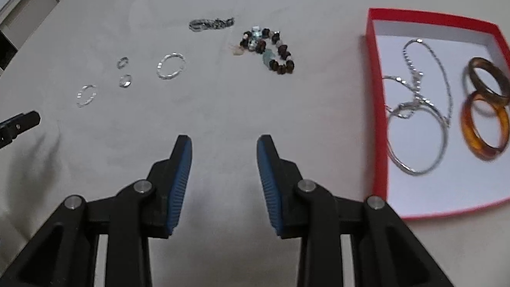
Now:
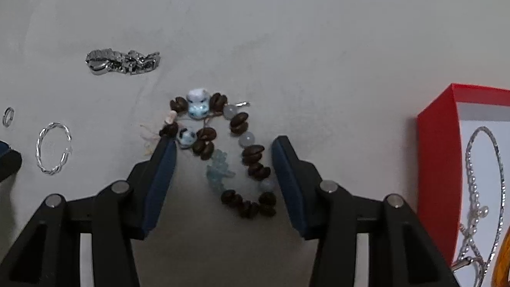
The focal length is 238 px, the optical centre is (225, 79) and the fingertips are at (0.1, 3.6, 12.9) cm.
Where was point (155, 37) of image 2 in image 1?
[230, 11]
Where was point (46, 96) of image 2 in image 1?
[160, 45]
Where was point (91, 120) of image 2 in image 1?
[198, 49]
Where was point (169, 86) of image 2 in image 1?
[241, 29]
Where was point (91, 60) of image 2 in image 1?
[192, 25]
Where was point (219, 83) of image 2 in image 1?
[265, 26]
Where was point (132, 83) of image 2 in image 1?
[220, 32]
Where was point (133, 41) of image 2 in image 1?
[216, 14]
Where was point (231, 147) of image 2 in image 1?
[272, 48]
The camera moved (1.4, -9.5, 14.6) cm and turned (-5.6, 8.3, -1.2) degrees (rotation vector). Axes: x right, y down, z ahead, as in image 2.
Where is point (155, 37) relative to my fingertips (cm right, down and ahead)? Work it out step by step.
Same point in image 1: (230, 11)
Lens distortion: small
Without the rotation = (230, 11) rotated by (5.6, -8.3, 1.2) degrees = (197, -16)
Disparity in y = -16 − 37 = -53 px
Pixels from centre = -16 − 79 = -95 px
Depth = (focal length × move down − pixels from centre × move ahead) ÷ disparity = (238 × (-9.5) − (-95) × 14.6) ÷ (-53) = (-2261 − (-1387)) ÷ (-53) = -874 ÷ (-53) = 16.5 cm
Right of the camera ≈ -5.0 cm
Down from the camera ≈ -3.0 cm
Offset = (right, down, depth) − fingertips = (-5.0, -3.0, 16.5) − (0.1, 3.6, 12.9) = (-5.1, -6.6, 3.6) cm
If I closed now, would that point be between the fingertips? no
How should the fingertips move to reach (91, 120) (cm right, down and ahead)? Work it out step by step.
Same point in image 1: (198, 49)
Lens distortion: significant, but it mostly cancels in the depth
Without the rotation = (198, 49) rotated by (5.6, -8.3, 1.2) degrees = (162, 23)
Disparity in y = 23 − 120 = -97 px
Pixels from centre = 23 − 79 = -56 px
Depth = (focal length × move down − pixels from centre × move ahead) ÷ disparity = (238 × (-9.5) − (-56) × 14.6) ÷ (-97) = (-2261 − (-817.6)) ÷ (-97) = -1443.4 ÷ (-97) = 14.9 cm
Right of the camera ≈ -9.6 cm
Down from the camera ≈ 2.9 cm
Offset = (right, down, depth) − fingertips = (-9.6, 2.9, 14.9) − (0.1, 3.6, 12.9) = (-9.7, -0.7, 2.0) cm
If I closed now, would that point be between the fingertips? no
